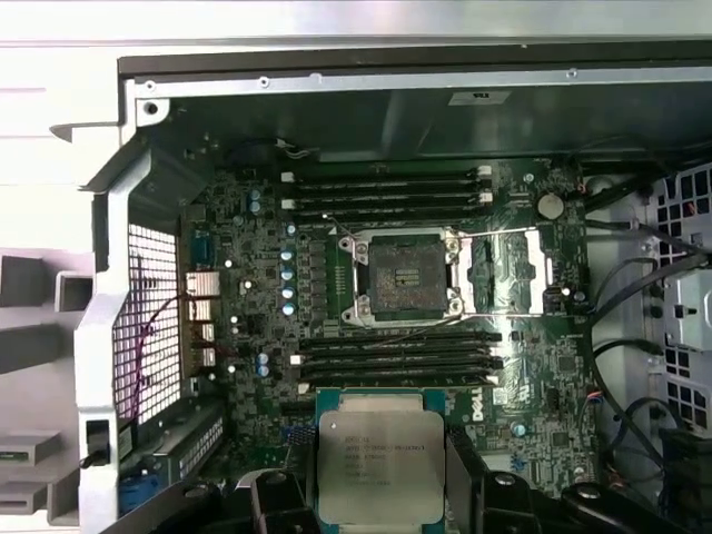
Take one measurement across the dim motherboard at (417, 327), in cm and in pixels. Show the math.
Physical size: about 29.9 cm
Edge pixels: (190, 330), (581, 326)
Apparent size = sqrt((581 - 190)^2 + (330 - 326)^2) = 391 px
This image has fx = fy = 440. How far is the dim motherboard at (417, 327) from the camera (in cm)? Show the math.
Distance from the camera = focal length * physical size / apparent size = 440 * 29.9 / 391 = 33.6 cm
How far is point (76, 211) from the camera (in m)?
0.360
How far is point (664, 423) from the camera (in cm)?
35.2
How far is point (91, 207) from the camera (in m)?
0.205
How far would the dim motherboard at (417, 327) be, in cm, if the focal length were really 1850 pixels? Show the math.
Distance from the camera = focal length * physical size / apparent size = 1850 * 29.9 / 391 = 141.5 cm
